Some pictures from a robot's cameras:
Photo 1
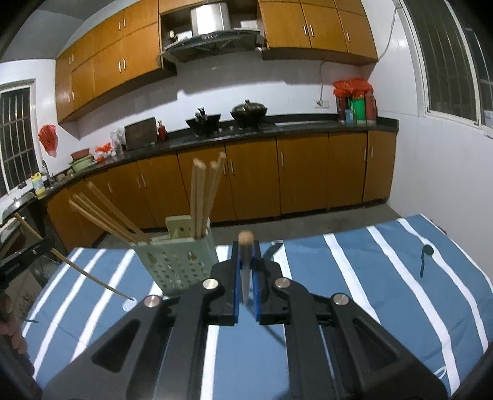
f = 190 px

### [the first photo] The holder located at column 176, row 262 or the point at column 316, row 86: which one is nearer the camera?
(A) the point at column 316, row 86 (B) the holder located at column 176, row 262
B

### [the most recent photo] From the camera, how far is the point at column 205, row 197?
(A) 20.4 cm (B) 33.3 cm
A

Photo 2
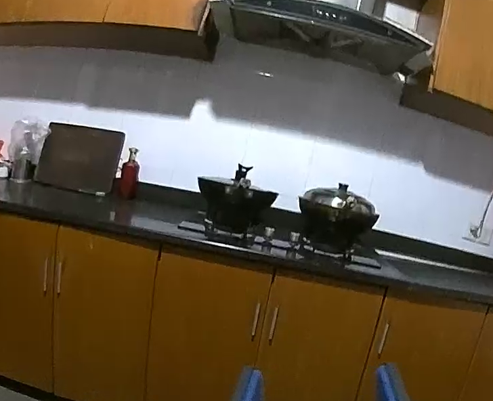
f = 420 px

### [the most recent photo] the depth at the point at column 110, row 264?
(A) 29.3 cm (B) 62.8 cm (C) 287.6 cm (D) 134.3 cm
D

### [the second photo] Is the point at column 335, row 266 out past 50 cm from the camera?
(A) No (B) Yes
B

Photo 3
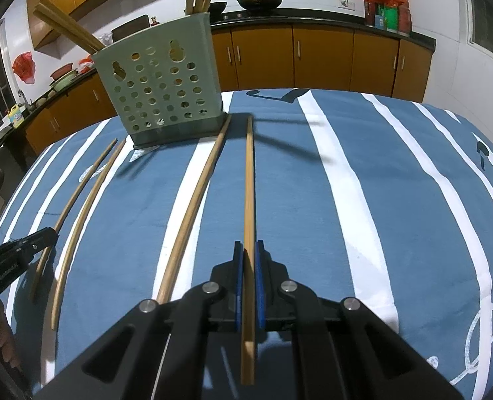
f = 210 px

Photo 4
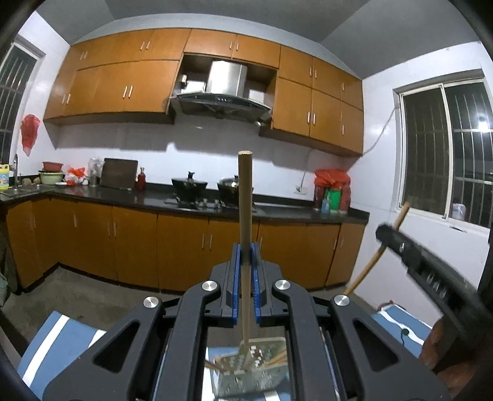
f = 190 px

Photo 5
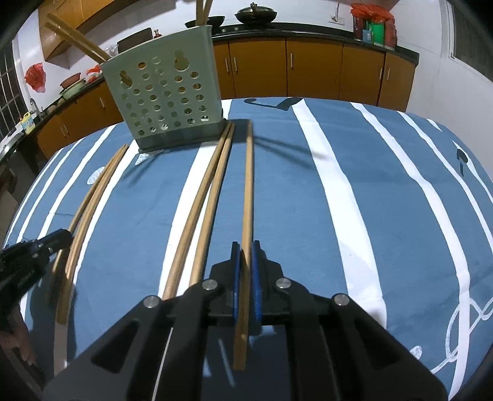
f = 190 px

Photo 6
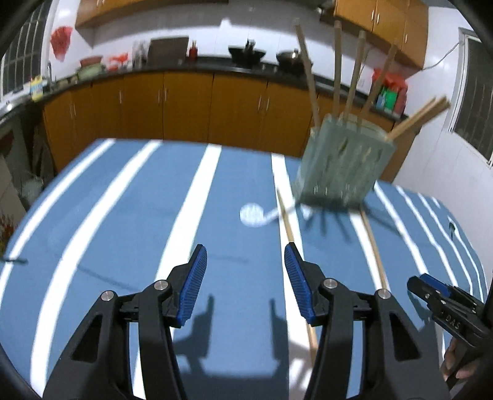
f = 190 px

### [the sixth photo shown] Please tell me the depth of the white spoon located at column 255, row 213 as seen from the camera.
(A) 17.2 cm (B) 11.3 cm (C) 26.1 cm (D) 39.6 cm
C

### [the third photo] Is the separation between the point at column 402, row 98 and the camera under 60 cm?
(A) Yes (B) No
B

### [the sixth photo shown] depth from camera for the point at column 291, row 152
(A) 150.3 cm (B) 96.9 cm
A

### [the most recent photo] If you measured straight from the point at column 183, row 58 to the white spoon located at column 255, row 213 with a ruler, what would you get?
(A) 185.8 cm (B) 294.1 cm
A

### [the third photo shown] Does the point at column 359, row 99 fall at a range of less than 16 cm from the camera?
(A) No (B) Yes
A

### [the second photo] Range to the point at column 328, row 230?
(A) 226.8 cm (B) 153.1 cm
B

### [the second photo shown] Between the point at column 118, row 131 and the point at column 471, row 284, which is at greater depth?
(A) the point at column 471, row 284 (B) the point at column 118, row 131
B

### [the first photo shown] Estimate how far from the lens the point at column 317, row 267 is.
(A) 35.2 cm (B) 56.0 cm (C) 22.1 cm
A

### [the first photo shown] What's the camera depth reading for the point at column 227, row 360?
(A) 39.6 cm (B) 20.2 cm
B

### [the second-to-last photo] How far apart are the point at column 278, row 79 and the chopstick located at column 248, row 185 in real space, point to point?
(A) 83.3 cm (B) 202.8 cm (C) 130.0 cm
C

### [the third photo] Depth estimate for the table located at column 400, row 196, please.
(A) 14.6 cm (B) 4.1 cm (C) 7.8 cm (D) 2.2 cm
A

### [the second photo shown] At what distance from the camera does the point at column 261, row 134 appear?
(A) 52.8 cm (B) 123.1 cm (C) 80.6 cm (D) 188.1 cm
D

